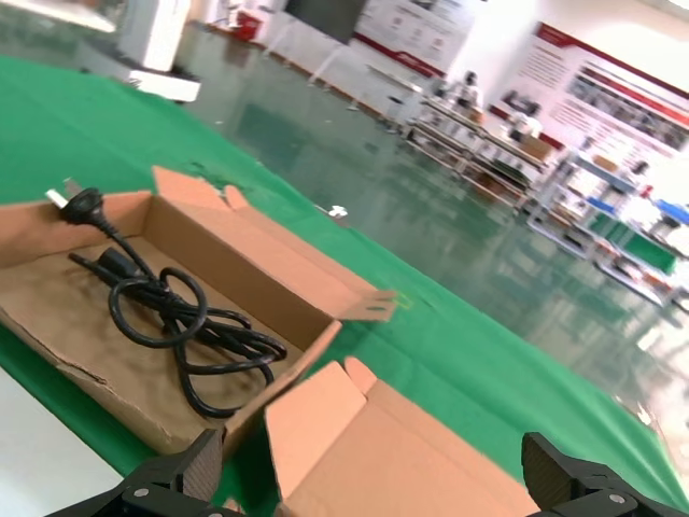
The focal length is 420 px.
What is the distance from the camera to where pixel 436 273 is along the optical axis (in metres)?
3.285

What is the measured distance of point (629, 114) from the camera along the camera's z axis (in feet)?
19.241

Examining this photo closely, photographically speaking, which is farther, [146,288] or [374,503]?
[146,288]

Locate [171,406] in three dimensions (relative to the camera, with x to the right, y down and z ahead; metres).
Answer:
(-0.124, 0.103, 0.297)

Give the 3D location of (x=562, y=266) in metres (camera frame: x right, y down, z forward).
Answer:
(2.663, 0.064, 5.181)

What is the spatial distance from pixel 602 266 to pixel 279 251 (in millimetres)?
6537

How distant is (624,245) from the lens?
5689 millimetres

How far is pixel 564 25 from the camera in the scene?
233.33 inches

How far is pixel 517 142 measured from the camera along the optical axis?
6140 mm

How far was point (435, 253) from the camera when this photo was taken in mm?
3654

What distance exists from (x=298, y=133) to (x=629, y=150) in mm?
4707

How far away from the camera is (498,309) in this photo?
3.259 metres

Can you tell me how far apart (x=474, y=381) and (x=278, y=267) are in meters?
0.281

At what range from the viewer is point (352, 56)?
21.898ft

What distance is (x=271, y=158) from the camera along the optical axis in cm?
365.0

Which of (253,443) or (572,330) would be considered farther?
(572,330)

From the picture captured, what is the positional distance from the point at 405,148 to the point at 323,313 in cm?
650.3

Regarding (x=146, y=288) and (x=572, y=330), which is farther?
(x=572, y=330)

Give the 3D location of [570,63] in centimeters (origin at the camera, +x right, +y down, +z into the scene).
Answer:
(320.9, -285.1, 599.9)

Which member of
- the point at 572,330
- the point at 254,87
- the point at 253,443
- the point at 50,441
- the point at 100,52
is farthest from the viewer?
the point at 254,87

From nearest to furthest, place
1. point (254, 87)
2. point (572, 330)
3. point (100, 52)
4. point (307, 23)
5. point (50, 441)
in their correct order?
point (50, 441), point (100, 52), point (572, 330), point (254, 87), point (307, 23)

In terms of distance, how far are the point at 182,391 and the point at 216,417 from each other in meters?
0.035

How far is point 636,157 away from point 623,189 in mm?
649
